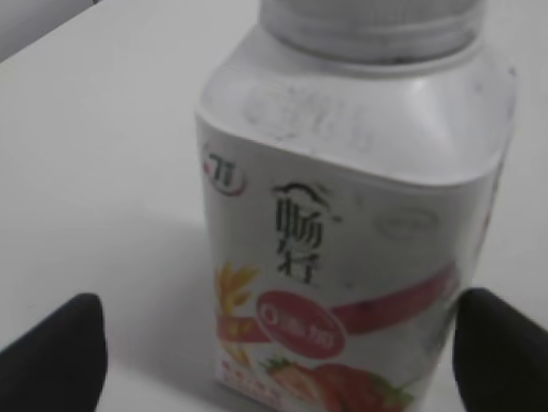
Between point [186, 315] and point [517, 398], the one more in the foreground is point [517, 398].
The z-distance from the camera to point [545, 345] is 9 cm.
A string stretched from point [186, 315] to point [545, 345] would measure 14 cm.
